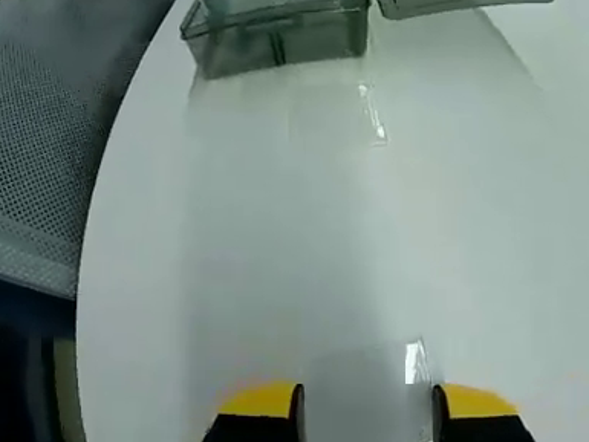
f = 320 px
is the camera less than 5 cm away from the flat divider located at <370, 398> no
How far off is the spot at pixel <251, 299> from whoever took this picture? Its depth is about 14.0 cm.
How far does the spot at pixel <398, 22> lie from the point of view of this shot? Close to 20.8 cm.
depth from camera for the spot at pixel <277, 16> That's 15.9 cm.
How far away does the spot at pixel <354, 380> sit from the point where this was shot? Somewhere near 11.8 cm.
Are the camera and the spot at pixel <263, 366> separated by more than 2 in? yes
